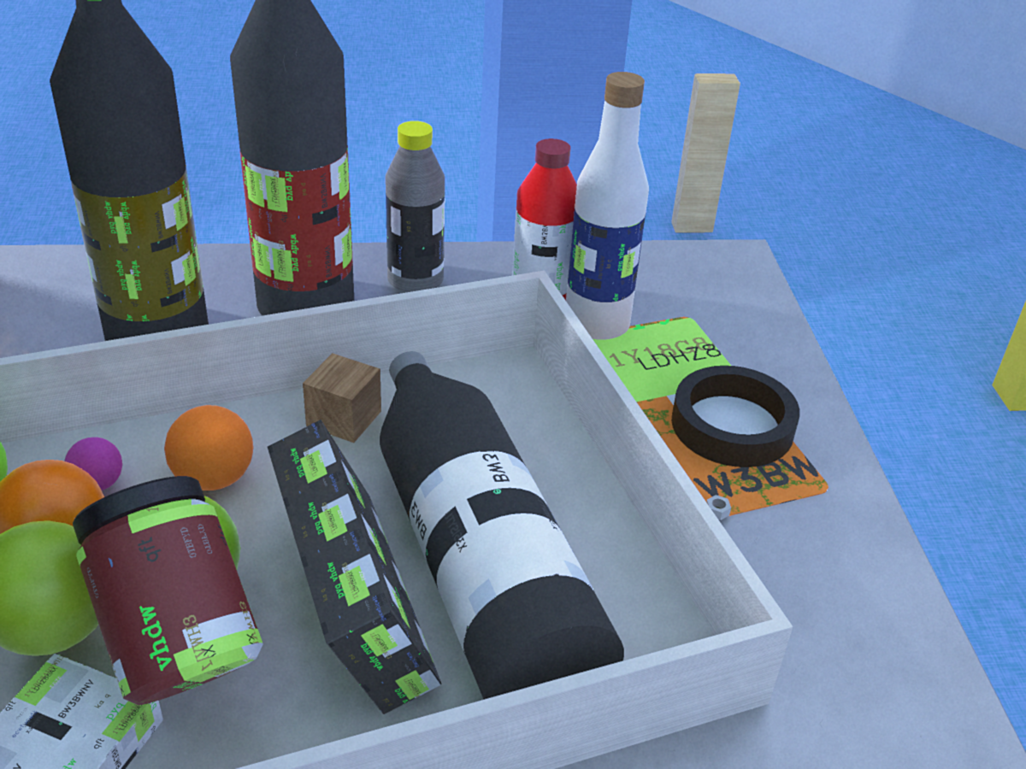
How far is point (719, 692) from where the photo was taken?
692mm

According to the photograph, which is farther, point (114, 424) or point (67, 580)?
point (114, 424)

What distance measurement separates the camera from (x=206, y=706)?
0.696 metres

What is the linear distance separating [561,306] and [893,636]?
0.354 metres

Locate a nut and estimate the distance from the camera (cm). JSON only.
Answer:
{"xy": [721, 504], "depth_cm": 85.4}

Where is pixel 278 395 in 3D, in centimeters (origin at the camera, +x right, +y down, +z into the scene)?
(-19.1, 0.9, 93.1)

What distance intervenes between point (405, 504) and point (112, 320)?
1.100ft

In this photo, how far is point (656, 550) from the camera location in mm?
816

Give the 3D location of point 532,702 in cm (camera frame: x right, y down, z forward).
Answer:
(1.1, 17.5, 62.7)

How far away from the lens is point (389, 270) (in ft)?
3.486

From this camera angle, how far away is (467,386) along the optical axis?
819 mm

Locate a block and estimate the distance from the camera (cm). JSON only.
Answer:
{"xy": [343, 396], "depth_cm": 86.5}

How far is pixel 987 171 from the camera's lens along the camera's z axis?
314.9 centimetres

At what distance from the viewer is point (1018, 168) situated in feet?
10.402

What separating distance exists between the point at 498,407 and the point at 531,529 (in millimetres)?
238

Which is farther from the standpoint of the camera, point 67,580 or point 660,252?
point 660,252

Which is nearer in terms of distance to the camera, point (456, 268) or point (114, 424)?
point (114, 424)

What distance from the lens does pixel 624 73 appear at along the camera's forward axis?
90.5 centimetres

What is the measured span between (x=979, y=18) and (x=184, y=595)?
321.3cm
